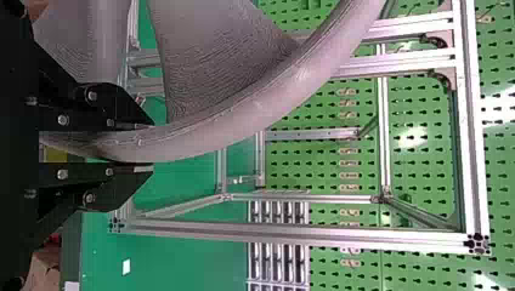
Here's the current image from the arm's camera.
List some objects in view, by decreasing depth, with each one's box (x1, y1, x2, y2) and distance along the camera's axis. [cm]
- green metal pegboard: [259, 0, 515, 291]; 103.7 cm
- silver metal rack: [248, 200, 310, 291]; 96.8 cm
- aluminum frame: [112, 0, 491, 255]; 26.7 cm

